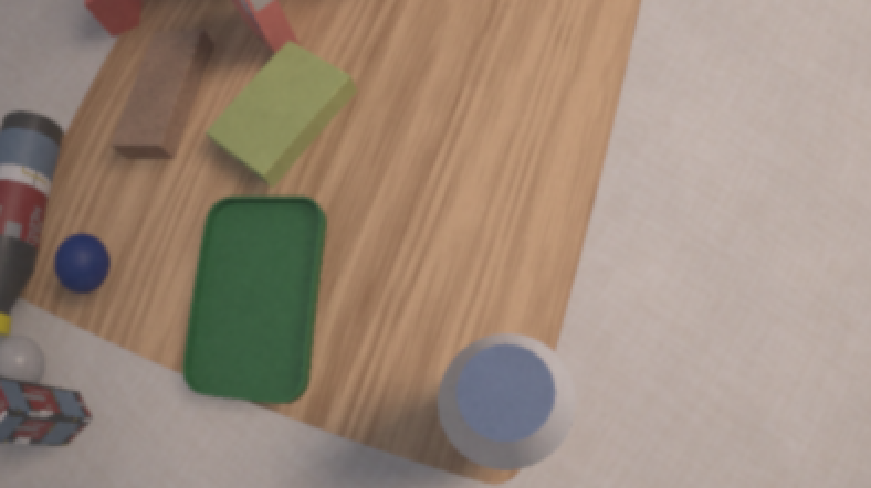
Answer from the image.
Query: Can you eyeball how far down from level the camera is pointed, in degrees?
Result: 70°
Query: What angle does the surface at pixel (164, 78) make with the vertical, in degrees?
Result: 90°
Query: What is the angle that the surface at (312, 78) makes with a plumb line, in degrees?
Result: 90°
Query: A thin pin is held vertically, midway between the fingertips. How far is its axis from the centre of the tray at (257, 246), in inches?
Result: 7.5 inches
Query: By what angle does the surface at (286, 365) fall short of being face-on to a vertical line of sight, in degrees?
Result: 0°
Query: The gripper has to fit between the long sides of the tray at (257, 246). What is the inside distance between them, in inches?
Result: 3.1 inches
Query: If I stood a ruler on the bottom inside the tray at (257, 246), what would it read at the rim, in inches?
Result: 0.3 inches
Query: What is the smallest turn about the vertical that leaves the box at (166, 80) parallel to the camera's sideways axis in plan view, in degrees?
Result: 82°
